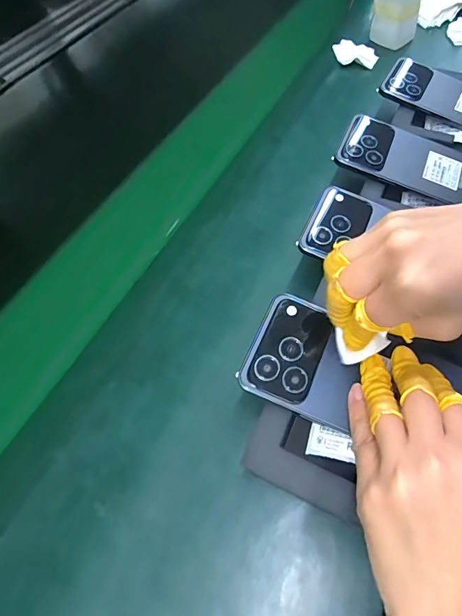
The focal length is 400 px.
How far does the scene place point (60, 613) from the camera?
0.303m

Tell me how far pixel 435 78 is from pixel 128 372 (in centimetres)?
44.9

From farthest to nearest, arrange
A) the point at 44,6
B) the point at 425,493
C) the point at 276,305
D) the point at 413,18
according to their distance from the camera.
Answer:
the point at 44,6, the point at 413,18, the point at 276,305, the point at 425,493

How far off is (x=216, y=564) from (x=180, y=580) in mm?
22

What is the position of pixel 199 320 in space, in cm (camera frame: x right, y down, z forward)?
(-2.2, 0.5, 36.0)

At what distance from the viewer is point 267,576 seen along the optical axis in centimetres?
27.8

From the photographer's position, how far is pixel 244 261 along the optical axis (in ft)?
1.244

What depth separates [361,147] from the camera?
1.163 feet

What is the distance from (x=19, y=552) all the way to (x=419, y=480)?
0.864 ft

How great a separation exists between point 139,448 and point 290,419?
117mm

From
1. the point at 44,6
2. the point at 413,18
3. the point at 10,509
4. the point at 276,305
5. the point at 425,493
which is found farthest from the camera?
the point at 44,6

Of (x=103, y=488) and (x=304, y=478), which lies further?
(x=103, y=488)

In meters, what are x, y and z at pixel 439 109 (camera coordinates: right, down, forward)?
(0.228, -0.219, 0.376)

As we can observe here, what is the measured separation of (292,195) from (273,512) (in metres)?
0.281

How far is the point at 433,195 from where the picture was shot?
0.338 m

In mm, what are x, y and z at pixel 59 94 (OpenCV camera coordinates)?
(-484, -633, 1180)

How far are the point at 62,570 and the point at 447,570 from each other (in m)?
0.238

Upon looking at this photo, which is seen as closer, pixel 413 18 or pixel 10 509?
pixel 10 509

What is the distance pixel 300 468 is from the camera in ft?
0.881

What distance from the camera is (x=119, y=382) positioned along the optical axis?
1.157ft

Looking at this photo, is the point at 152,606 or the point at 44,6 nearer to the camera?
the point at 152,606

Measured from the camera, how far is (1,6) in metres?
0.933

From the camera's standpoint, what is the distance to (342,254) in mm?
233
